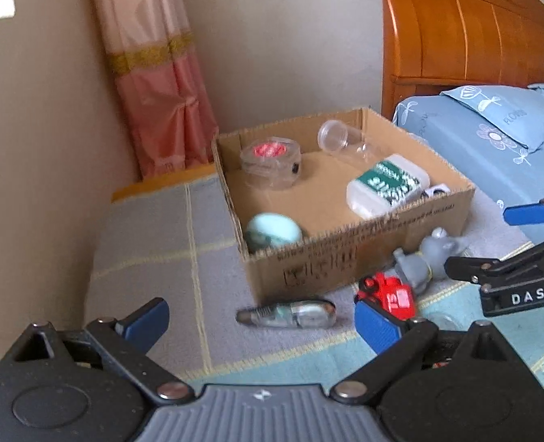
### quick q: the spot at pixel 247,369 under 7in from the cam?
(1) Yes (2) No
(2) No

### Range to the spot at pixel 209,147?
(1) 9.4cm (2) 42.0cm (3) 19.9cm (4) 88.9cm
(4) 88.9cm

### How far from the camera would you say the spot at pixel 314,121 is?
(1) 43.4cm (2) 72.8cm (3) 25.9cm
(1) 43.4cm

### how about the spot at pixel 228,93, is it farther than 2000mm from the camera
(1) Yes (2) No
(2) No

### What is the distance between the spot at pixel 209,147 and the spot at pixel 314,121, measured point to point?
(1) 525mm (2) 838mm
(1) 525mm

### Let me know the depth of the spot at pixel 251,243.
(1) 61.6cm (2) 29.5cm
(2) 29.5cm

